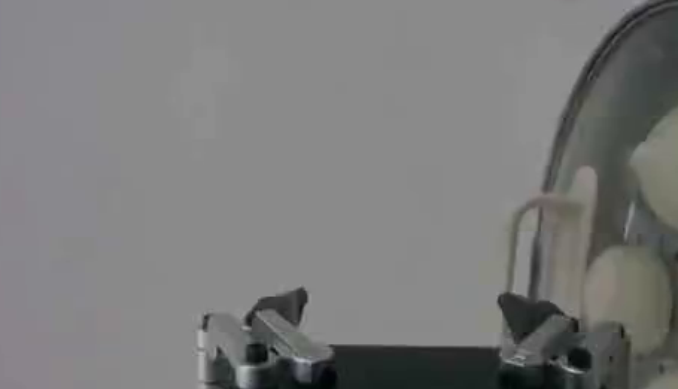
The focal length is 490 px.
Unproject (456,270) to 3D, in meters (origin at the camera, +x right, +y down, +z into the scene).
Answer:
(0.152, 0.097, 0.623)

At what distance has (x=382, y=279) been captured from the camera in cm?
63.6

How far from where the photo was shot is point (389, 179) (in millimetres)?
637

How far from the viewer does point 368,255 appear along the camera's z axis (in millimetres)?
640

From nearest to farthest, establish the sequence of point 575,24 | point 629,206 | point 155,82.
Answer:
point 629,206
point 575,24
point 155,82

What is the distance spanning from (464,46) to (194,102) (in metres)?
0.363

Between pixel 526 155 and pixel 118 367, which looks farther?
pixel 118 367

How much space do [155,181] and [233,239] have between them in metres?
0.128

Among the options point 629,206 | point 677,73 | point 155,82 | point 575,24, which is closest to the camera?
point 677,73

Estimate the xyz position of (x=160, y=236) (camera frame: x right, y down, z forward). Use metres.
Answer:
(-0.232, 0.054, 0.666)

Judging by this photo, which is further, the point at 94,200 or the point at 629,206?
the point at 94,200

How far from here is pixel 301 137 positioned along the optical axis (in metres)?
0.649

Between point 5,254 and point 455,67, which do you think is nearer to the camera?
point 455,67

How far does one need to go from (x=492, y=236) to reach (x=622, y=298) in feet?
1.007

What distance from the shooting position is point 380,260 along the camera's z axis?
2.091 ft

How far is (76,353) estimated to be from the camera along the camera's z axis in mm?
672

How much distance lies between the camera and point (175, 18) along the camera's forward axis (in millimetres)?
667

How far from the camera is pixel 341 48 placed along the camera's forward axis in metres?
0.645

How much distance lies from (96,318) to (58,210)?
14.9cm

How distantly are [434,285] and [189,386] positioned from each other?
34.2cm

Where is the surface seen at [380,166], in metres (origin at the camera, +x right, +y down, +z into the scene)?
(0.055, -0.037, 0.637)

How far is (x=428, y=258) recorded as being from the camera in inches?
24.75

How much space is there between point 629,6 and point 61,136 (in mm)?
763
